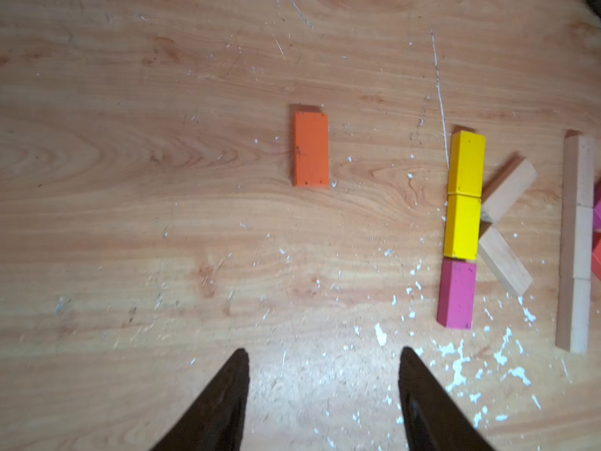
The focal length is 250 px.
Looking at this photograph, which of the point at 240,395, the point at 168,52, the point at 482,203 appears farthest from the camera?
the point at 482,203

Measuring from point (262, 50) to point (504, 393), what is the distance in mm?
402

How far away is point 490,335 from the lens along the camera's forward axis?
9.92 inches

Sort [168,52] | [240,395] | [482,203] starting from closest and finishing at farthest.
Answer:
[240,395], [168,52], [482,203]

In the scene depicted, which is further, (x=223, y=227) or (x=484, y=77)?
(x=484, y=77)

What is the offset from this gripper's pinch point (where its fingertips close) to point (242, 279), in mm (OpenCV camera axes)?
(-57, -5, 128)

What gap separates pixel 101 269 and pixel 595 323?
0.509 m

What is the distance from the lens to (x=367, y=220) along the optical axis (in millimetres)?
236

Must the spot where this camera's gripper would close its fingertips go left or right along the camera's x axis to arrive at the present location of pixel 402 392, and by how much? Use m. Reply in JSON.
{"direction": "right", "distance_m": 0.027}

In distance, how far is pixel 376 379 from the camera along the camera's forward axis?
238 mm

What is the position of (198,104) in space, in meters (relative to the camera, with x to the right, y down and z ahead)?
(-0.085, -0.096, 0.219)

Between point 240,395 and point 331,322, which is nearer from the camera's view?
point 240,395

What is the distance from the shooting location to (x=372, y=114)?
9.29 inches

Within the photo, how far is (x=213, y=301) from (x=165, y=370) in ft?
0.200

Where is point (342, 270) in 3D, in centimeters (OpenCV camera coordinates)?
(4.0, 3.8, 23.3)

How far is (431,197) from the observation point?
0.244m

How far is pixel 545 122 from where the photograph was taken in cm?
25.9

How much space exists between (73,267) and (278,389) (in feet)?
0.610

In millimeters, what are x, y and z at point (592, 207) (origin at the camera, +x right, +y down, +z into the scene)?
(331, -19, 254)

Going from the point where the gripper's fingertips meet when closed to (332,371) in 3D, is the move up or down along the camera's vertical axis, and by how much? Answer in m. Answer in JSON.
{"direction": "down", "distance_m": 0.077}

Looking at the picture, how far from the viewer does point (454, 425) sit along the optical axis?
2.39 inches

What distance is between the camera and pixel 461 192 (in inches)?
9.24

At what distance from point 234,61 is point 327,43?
0.285ft

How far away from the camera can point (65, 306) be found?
21.0 cm

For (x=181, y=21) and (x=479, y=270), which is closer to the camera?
(x=181, y=21)

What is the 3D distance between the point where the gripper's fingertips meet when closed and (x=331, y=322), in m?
0.142

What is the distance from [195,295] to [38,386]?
121mm
